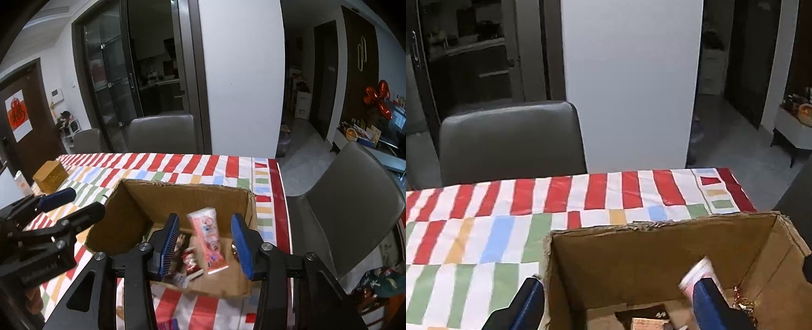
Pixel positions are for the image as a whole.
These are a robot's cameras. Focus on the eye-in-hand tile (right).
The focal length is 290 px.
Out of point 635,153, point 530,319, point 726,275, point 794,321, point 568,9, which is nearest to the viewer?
point 530,319

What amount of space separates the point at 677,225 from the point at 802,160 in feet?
7.886

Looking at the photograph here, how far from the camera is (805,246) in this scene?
21.1 cm

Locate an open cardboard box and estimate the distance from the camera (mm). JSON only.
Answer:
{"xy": [654, 261], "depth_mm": 269}

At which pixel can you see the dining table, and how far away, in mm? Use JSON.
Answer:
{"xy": [446, 247], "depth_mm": 415}

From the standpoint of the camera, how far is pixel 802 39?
1758 millimetres

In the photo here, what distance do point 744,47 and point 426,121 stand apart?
9.984 feet

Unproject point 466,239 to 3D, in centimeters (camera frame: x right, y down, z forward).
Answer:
(-24.3, 11.8, 43.2)

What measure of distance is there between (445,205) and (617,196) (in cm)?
34.9

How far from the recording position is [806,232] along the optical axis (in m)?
0.616

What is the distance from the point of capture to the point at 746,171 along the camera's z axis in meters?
1.926

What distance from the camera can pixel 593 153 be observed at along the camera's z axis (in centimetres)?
143.3

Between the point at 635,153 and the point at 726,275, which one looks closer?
the point at 726,275

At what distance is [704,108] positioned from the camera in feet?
9.747

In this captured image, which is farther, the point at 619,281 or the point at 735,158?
the point at 735,158

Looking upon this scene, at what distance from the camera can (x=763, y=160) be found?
207.0cm

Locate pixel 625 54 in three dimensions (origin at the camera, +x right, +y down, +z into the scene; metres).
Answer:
(0.066, -0.481, 1.178)

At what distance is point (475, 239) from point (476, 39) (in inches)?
133.02

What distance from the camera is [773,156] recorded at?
2.127 m
